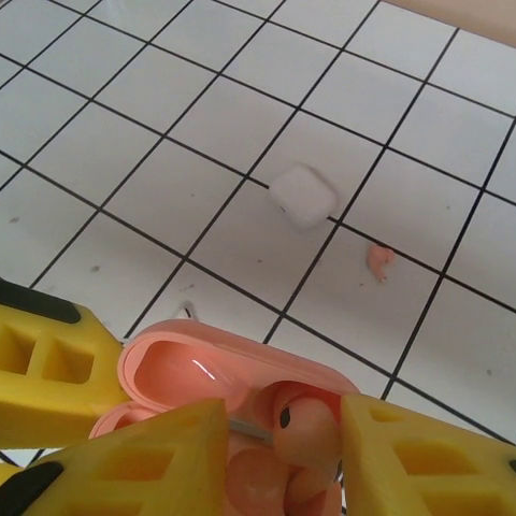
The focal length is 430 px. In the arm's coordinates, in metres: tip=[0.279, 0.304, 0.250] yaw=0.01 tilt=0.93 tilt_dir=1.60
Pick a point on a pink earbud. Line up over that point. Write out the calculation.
Pink earbud: at (304, 428)
Where the gripper would land: (282, 419)
Gap right in the picture ≈ 0.004 m
Gap up in the picture ≈ -0.002 m
Picture right, in the arm's axes = (cos(yaw), sin(yaw)) = (cos(0.01), sin(0.01)) = (1.000, 0.010)
Picture up, in the arm's axes = (-sin(yaw), cos(yaw)) = (-0.010, 1.000)
Move = gap right * picture right + gap up * picture up = 0.004 * (1.000, 0.010) + (-0.002) * (-0.010, 1.000) = (0.004, -0.002) m
New position = tip + move = (0.279, 0.304) + (0.004, -0.002) = (0.283, 0.302) m
Distance to move = sqrt(0.004^2 + (-0.002)^2) = 0.004 m
Already lined up (within 0.02 m)? 0.004 < 0.02, so yes
